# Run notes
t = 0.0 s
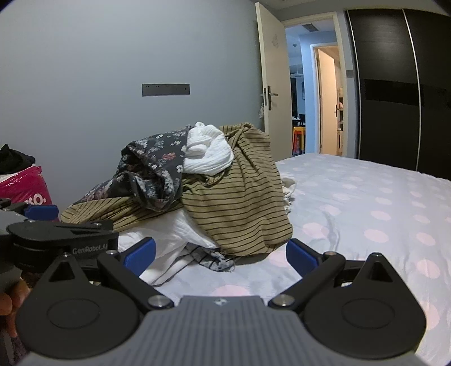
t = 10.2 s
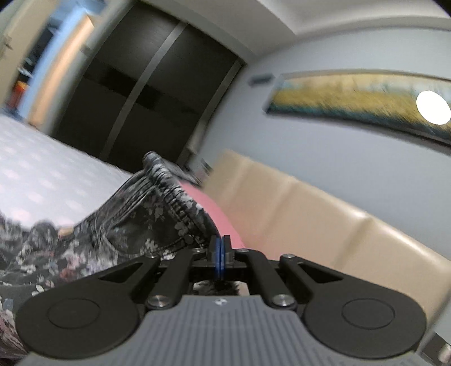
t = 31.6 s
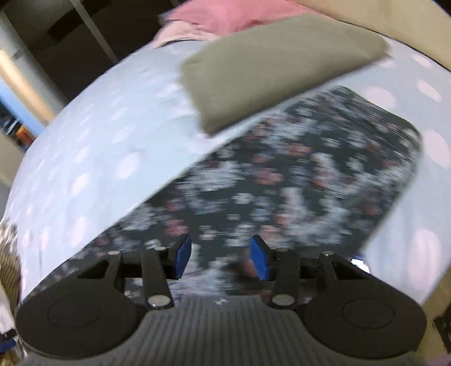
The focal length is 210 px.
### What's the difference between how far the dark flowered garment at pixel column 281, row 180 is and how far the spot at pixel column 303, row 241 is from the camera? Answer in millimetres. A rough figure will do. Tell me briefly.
It's 49 millimetres deeper.

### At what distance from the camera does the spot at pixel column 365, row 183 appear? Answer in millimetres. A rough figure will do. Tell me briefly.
Roughly 212 millimetres from the viewpoint.

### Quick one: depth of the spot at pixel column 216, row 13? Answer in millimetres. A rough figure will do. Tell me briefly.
Looks like 565 millimetres.

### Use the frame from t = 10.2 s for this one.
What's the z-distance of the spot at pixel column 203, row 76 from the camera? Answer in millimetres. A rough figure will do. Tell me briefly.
That's 2237 millimetres.

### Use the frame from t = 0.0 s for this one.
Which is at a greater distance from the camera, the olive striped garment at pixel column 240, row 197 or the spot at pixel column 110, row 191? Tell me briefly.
The olive striped garment at pixel column 240, row 197 is the more distant one.

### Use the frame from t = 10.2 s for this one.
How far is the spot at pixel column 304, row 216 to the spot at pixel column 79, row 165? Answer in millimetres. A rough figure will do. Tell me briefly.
Looks like 1244 millimetres.

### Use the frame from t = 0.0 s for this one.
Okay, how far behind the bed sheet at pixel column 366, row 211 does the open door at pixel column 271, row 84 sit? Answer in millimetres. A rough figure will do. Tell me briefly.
Roughly 1557 millimetres farther from the camera.

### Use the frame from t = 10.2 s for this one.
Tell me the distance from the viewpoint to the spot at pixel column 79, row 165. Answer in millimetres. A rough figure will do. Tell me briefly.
It's about 1010 millimetres away.

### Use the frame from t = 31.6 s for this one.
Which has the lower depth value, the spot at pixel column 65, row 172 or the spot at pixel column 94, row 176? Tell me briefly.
The spot at pixel column 94, row 176 is closer.

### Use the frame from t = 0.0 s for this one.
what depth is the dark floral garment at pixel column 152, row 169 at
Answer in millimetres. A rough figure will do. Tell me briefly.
376 millimetres or so.

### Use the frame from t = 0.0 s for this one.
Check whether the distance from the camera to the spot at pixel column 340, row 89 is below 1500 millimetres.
No

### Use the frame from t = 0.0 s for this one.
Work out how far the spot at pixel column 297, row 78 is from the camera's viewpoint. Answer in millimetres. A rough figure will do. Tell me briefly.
It's 3396 millimetres away.

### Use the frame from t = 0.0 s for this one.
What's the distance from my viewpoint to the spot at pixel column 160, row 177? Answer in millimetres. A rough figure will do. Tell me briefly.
Close to 360 millimetres.

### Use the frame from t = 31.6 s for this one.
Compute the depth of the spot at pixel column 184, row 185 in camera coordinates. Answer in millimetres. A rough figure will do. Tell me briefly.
The camera is 318 millimetres from the spot at pixel column 184, row 185.

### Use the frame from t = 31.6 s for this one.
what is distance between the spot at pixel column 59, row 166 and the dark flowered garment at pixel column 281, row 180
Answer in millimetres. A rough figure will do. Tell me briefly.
About 735 millimetres.

